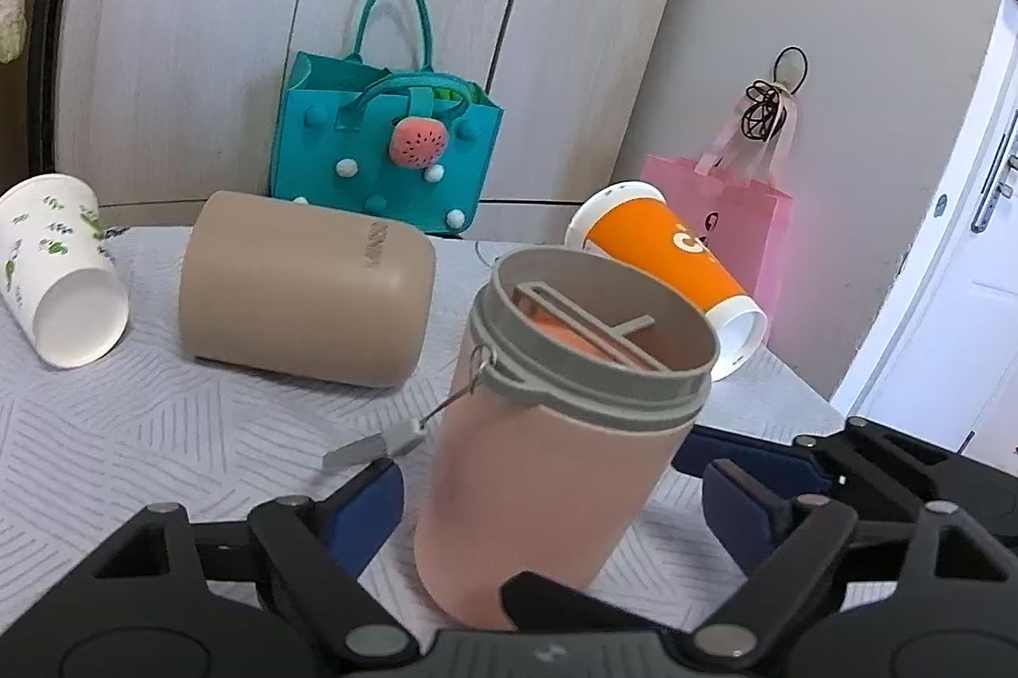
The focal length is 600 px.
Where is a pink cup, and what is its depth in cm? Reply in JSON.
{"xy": [564, 429], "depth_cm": 12.4}
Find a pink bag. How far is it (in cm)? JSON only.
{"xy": [723, 222], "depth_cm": 92.0}
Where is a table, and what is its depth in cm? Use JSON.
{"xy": [63, 444], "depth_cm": 16.9}
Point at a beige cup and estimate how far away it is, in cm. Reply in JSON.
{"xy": [306, 290], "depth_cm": 22.0}
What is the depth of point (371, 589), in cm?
17.5
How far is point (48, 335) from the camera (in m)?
0.19
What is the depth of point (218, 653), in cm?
5.2
